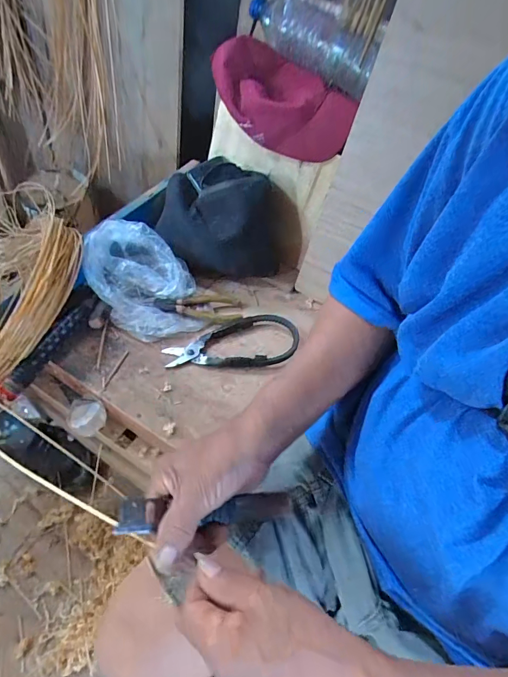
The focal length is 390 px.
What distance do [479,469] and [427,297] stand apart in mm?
121

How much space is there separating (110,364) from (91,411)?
0.253 ft

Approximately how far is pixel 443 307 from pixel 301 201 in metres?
0.502

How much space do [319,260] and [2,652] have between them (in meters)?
0.823

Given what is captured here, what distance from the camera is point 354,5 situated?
64.7 cm

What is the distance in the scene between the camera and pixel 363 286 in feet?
1.191

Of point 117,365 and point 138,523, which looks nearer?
point 138,523

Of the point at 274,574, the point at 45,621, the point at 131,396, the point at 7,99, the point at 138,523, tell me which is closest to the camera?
the point at 138,523

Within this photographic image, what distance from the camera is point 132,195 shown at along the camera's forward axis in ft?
3.253

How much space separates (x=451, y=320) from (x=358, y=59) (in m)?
0.573

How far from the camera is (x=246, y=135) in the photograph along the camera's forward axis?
67.5cm

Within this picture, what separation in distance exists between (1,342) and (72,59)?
0.661m

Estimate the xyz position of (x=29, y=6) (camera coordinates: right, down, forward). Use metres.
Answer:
(-0.445, -0.658, 0.775)

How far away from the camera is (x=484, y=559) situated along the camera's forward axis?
0.844 ft

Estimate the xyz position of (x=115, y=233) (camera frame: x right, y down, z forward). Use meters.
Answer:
(-0.228, -0.172, 0.644)

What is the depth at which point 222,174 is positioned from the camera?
2.206 ft

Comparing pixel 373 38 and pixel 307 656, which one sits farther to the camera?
pixel 373 38

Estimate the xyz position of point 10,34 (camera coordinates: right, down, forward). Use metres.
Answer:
(-0.512, -0.639, 0.822)

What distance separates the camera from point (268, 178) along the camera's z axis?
697mm

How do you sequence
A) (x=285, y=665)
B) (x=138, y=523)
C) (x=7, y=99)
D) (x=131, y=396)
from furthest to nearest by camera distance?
1. (x=7, y=99)
2. (x=131, y=396)
3. (x=138, y=523)
4. (x=285, y=665)

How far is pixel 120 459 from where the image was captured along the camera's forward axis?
677 mm

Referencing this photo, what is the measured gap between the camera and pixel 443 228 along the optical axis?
0.253 m

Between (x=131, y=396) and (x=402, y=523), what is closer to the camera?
(x=402, y=523)
